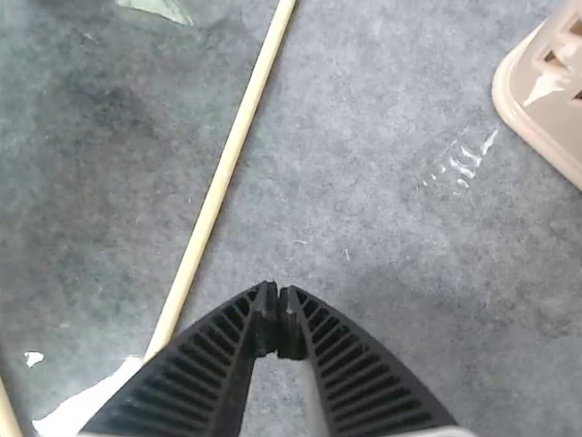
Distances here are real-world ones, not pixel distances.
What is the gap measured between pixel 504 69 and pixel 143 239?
145 mm

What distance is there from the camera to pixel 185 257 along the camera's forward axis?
0.167 m

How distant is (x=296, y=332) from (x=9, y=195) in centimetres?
12.9

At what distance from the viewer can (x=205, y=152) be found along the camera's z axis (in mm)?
176

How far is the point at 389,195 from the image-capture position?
0.551 ft

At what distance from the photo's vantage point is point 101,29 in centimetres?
18.9

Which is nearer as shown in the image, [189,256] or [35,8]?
[189,256]

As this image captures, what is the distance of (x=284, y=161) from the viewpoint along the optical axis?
0.173m

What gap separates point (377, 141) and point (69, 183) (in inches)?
4.53

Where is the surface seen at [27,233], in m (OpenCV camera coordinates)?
(-0.095, 0.006, 0.175)

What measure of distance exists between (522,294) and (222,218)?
4.31 inches

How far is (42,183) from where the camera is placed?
0.178m

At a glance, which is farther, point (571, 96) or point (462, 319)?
point (462, 319)

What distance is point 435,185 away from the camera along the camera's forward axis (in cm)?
16.7

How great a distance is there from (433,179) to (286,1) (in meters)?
0.090

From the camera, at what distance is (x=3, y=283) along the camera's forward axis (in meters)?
0.172

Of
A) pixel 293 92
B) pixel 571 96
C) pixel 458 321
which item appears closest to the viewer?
pixel 571 96

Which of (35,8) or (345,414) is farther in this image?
(35,8)

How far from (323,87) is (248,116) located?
0.101 feet

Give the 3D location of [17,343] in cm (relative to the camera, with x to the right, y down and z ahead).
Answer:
(-9.5, 4.4, 16.8)

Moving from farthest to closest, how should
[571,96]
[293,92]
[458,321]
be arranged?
[293,92] > [458,321] > [571,96]

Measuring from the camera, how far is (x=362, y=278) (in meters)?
0.163

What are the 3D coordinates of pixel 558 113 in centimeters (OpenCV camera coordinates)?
(8.7, -3.4, 14.7)
